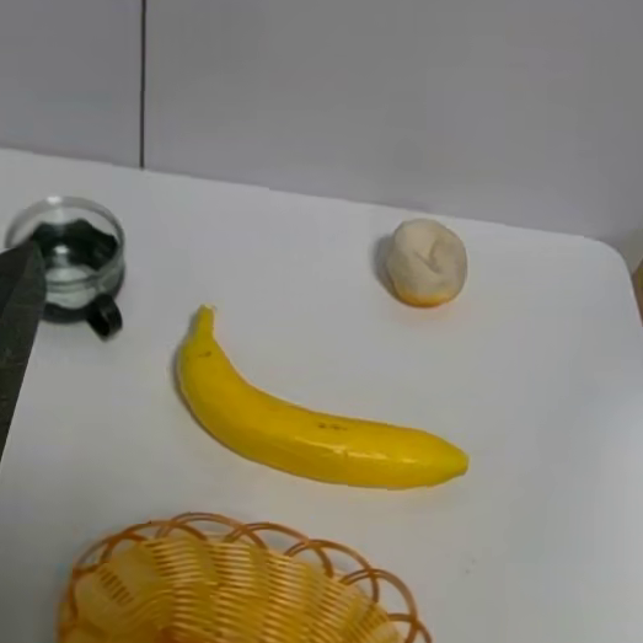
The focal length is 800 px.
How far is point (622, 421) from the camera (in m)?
0.542
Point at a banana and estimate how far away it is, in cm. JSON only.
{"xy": [307, 426], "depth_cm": 46.7}
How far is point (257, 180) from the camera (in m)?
0.622
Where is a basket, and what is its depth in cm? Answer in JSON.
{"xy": [245, 642], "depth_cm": 39.4}
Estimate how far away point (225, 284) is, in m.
0.567
